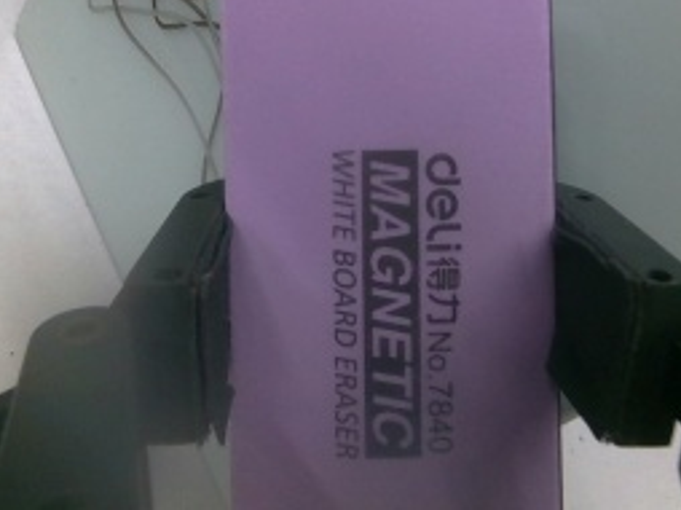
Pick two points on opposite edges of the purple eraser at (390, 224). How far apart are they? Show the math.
Real size ≈ 4.6 cm
Opposite edges: (235, 227), (551, 221)
Apparent size = √((551 − 235)² + (227 − 221)²) = 316 px
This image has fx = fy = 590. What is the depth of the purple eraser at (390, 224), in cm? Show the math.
Depth = focal length × real size / apparent size = 590 × 4.6 / 316 = 8.6 cm
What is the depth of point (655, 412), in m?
0.070
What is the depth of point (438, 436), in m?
0.084
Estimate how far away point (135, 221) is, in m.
0.183
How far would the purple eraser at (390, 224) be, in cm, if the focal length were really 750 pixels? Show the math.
Depth = focal length × real size / apparent size = 750 × 4.6 / 316 = 10.9 cm
